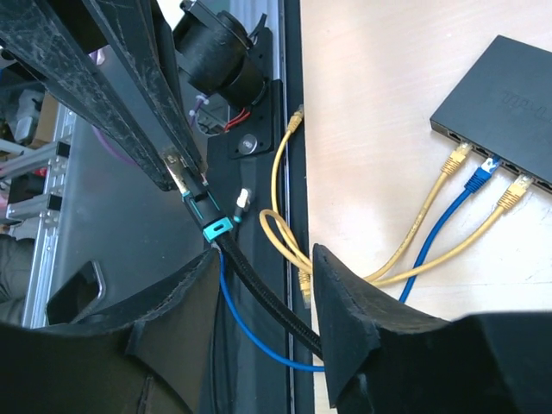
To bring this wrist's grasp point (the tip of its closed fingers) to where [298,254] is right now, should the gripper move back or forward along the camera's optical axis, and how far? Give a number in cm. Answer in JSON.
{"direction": "forward", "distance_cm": 24.2}

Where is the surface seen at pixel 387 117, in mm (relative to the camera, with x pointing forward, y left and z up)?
(385, -124, 104)

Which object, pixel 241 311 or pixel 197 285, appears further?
pixel 241 311

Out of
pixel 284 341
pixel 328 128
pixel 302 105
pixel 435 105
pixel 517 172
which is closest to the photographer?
pixel 517 172

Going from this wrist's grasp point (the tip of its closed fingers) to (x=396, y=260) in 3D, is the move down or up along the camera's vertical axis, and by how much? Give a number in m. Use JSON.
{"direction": "down", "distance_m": 0.032}

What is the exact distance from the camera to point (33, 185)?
0.749 metres

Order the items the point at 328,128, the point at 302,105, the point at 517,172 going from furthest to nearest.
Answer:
the point at 302,105 > the point at 328,128 > the point at 517,172

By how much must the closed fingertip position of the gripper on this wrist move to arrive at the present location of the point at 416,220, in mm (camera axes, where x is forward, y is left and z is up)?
(193, -144, 8)

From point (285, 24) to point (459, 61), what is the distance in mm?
259

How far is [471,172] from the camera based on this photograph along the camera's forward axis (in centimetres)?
33.0

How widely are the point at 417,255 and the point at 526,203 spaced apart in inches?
4.15

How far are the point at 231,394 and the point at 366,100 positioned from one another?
1.265 ft

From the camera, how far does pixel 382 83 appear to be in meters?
0.397

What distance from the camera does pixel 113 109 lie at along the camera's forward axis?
0.115m

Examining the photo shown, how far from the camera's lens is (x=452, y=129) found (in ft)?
1.065

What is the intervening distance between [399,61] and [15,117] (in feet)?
7.073

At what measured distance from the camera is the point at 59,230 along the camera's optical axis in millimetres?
670

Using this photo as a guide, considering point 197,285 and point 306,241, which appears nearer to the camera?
point 197,285

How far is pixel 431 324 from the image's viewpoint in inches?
2.60

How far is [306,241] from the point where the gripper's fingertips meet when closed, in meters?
0.260

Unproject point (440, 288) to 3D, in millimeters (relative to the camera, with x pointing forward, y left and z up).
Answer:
(322, -154, -75)

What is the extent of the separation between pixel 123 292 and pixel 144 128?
479 millimetres

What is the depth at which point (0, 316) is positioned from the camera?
0.832 metres

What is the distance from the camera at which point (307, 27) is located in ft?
1.553

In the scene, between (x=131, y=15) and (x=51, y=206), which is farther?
(x=51, y=206)

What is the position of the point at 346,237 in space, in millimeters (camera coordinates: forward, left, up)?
(379, -76, -31)

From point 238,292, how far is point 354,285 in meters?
0.352
